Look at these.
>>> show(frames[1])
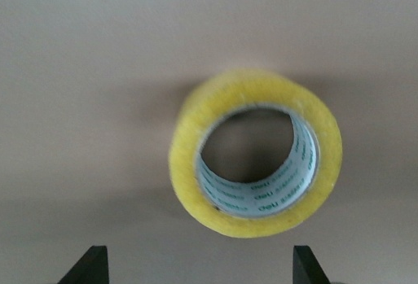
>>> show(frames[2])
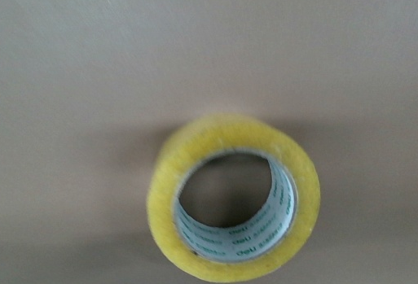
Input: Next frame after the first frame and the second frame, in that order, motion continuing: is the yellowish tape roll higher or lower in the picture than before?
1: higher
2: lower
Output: 2
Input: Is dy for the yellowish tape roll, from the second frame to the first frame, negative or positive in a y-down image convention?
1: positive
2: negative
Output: 2
